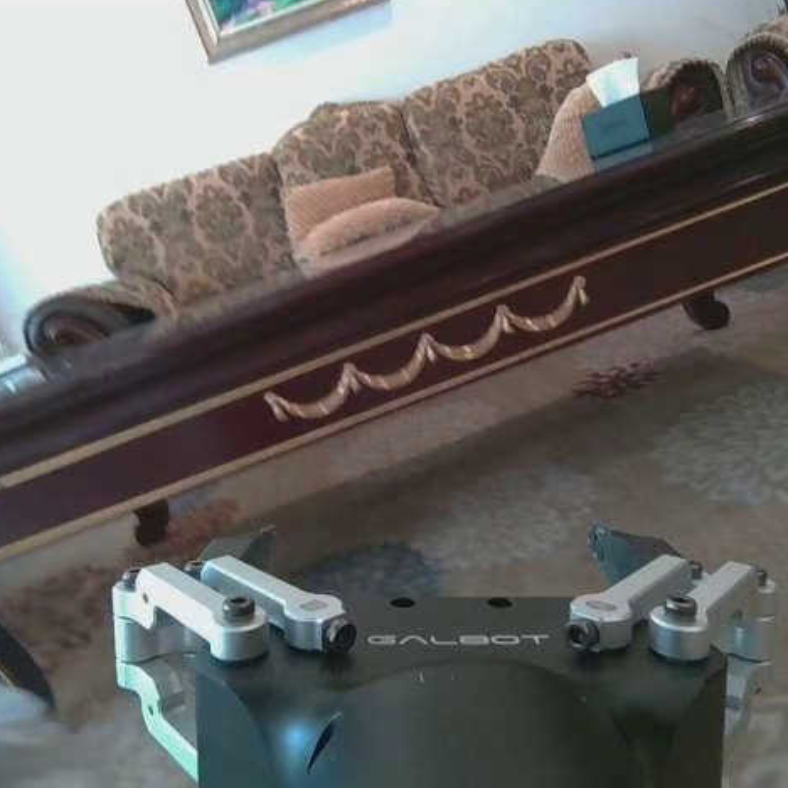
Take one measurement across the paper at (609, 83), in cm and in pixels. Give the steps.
Actual span ≈ 8.5 cm
Edge pixels: (592, 90), (636, 74)
Span in the image = sqrt((636 - 592)^2 + (90 - 74)^2) = 47 px
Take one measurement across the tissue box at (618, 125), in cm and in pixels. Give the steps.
Actual span ≈ 15.5 cm
Edge pixels: (585, 138), (671, 107)
Span in the image = sqrt((671 - 585)^2 + (138 - 107)^2) = 91 px
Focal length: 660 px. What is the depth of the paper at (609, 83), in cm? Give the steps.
Distance from the camera = focal length * actual span / span in the image = 660 * 8.5 / 47 = 119.4 cm
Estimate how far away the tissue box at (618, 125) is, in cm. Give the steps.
Distance from the camera = focal length * actual span / span in the image = 660 * 15.5 / 91 = 112.4 cm
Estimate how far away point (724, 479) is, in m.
1.014
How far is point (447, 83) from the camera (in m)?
2.548
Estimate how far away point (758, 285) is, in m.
1.860
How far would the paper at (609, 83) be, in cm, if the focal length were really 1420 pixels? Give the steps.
Distance from the camera = focal length * actual span / span in the image = 1420 * 8.5 / 47 = 256.8 cm
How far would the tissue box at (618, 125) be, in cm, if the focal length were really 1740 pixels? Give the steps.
Distance from the camera = focal length * actual span / span in the image = 1740 * 15.5 / 91 = 296.4 cm
